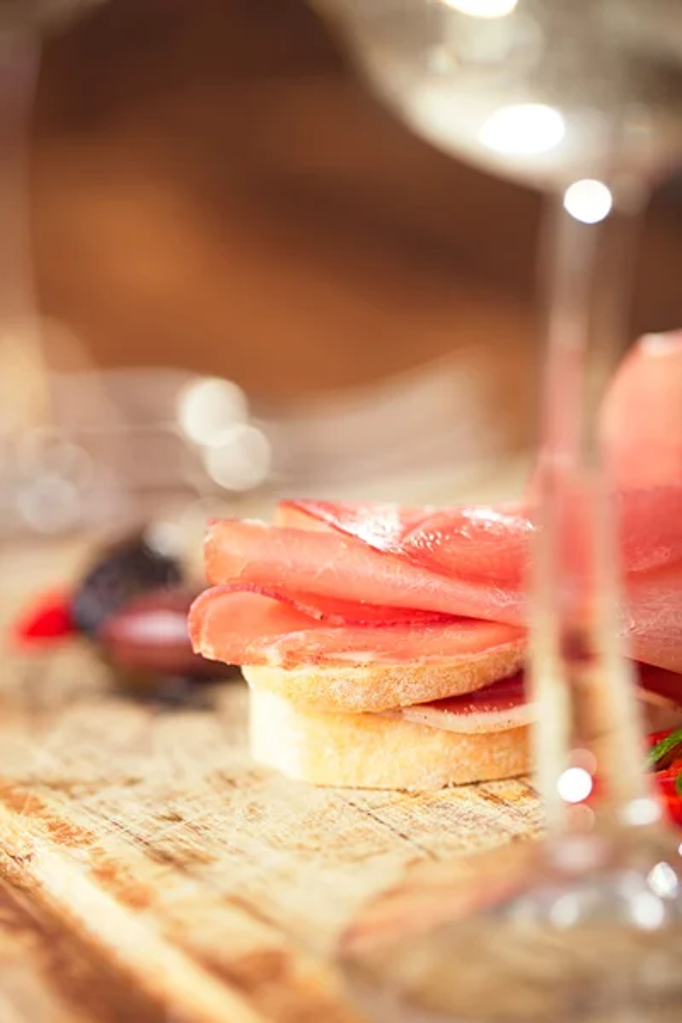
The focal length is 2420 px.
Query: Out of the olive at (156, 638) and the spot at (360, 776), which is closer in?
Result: the spot at (360, 776)
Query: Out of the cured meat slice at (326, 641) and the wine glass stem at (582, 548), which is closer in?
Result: the wine glass stem
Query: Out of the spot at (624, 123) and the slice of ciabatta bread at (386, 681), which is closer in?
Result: the slice of ciabatta bread at (386, 681)
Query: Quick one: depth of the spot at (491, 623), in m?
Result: approximately 0.437 metres
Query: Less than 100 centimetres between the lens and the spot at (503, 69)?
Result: yes
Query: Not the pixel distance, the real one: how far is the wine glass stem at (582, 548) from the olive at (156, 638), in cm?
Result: approximately 19.0 centimetres
